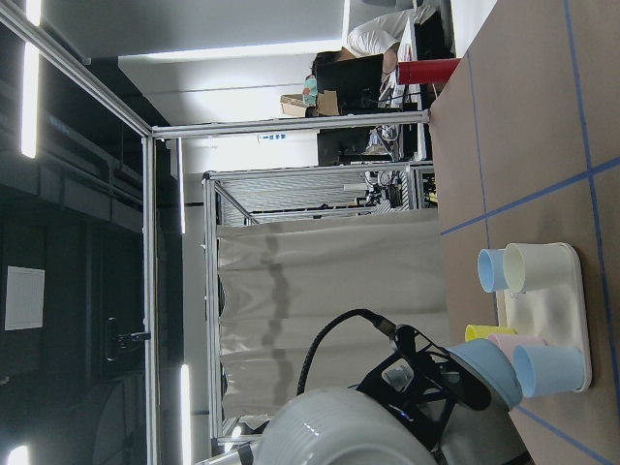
### Quick question, how long is the blue cup located at x=491, y=278?
~7.1cm

### Let me know the depth of the pink cup located at x=507, y=343.
~73.7cm

### Tell me how far into the scene the blue cup located at x=491, y=278 sits, measured from the camera.
~77.0cm

### How much distance lies between the blue cup located at x=491, y=278 and the pink cup located at x=507, y=343, point to point?
~10.9cm

